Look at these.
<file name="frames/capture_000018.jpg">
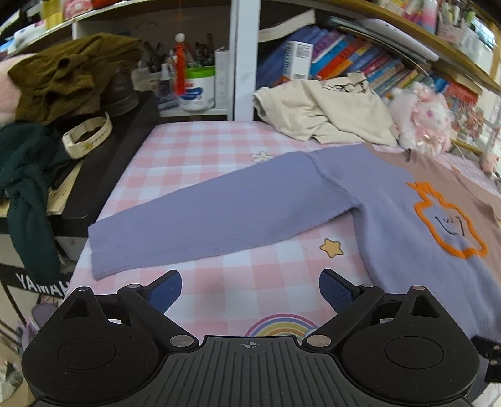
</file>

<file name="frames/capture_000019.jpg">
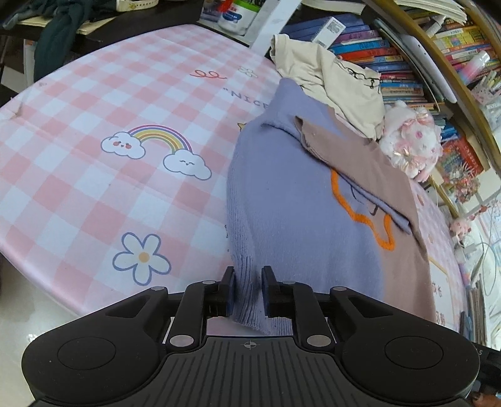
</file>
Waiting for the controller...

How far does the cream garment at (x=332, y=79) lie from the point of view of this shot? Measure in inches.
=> roughly 18 inches
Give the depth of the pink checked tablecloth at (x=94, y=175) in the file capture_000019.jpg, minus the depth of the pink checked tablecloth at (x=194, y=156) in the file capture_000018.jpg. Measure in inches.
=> -8 inches
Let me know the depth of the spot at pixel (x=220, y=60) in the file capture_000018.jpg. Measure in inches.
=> roughly 17 inches
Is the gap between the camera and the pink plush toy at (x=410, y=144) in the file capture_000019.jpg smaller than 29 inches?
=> yes
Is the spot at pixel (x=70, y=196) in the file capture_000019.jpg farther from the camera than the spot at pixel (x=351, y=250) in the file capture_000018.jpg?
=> no
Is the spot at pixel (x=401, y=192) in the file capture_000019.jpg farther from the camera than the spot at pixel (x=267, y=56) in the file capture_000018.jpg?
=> no
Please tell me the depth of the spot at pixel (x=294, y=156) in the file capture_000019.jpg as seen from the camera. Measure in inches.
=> roughly 10 inches
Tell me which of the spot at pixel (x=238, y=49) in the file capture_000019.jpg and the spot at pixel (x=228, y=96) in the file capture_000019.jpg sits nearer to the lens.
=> the spot at pixel (x=228, y=96) in the file capture_000019.jpg
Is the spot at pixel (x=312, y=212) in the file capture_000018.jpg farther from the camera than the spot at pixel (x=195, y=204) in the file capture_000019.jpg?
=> yes
